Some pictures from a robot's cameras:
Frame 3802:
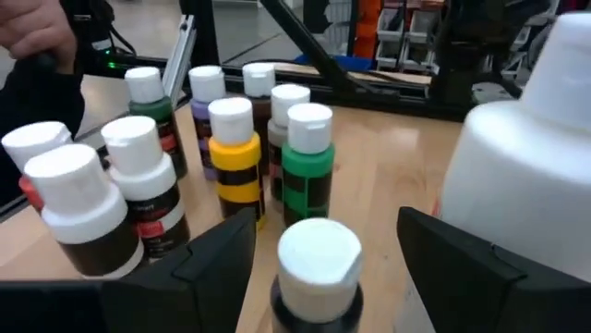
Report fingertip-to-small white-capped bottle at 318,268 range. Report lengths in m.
around 0.020 metres
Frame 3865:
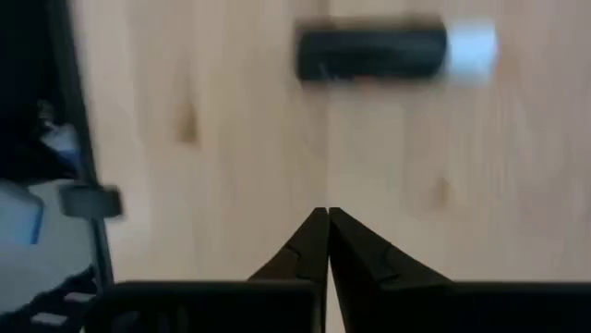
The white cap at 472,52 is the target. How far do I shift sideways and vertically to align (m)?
right: 0.088 metres; up: 0.058 metres
